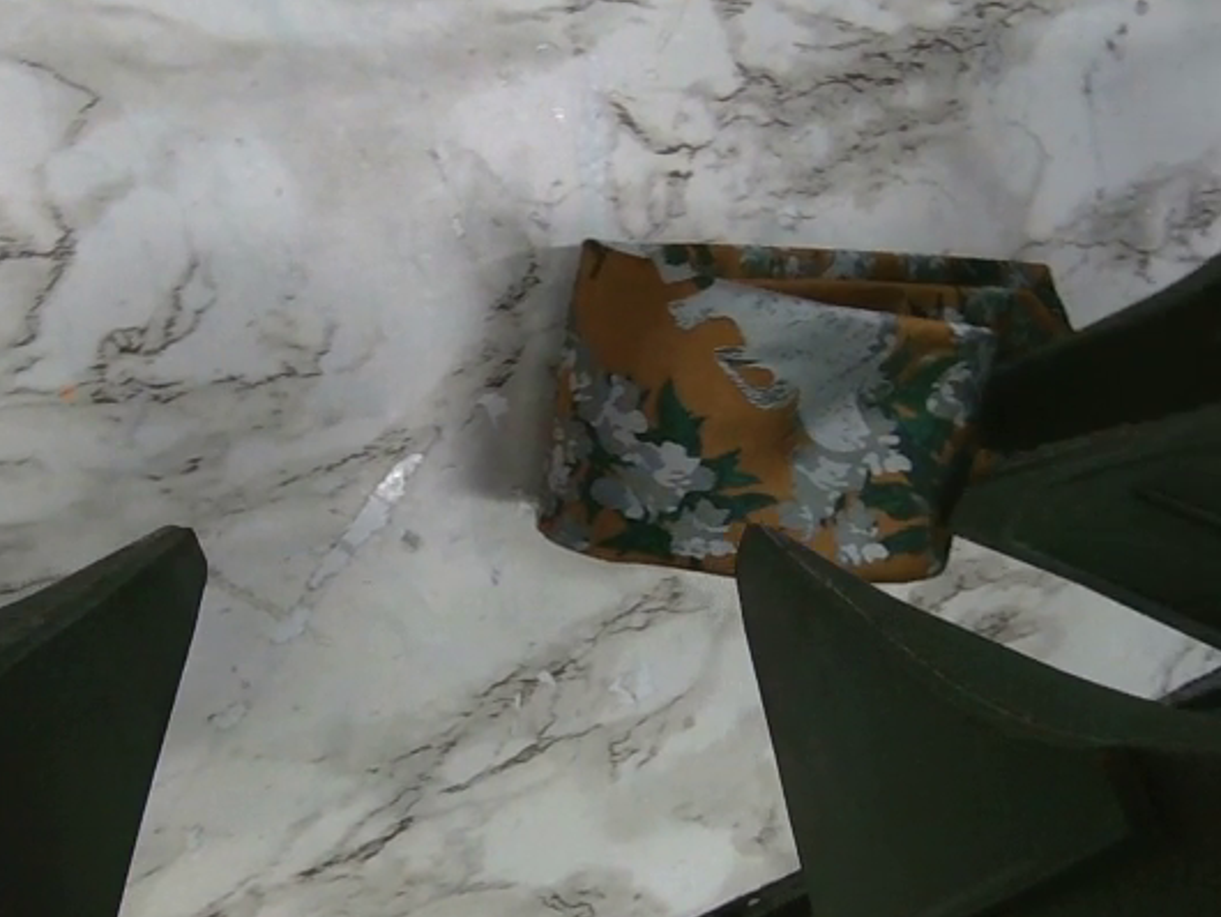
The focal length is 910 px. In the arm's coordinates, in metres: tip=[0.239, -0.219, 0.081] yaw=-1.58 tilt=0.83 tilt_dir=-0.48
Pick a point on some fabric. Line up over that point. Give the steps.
Fabric: at (786, 388)
Spot straight below the gripper: (349, 472)
Gap right in the image ≈ 0.076 m
Gap up in the image ≈ 0.022 m
Image right, in the arm's axes = (cos(yaw), sin(yaw)) = (cos(-1.58), sin(-1.58)) = (-0.009, -1.000)
Image up, in the arm's axes = (-sin(yaw), cos(yaw)) = (1.000, -0.009)
Move = gap right × image right + gap up × image up = 0.076 × (-0.009, -1.000) + 0.022 × (1.000, -0.009) = (0.021, -0.076) m
Goal = tip + move = (0.239, -0.219) + (0.021, -0.076) = (0.260, -0.295) m
Distance to move = √(0.021² + (-0.076)²) = 0.079 m
Lined up already (within 0.02 m)? 0.079 ≥ 0.02, so no
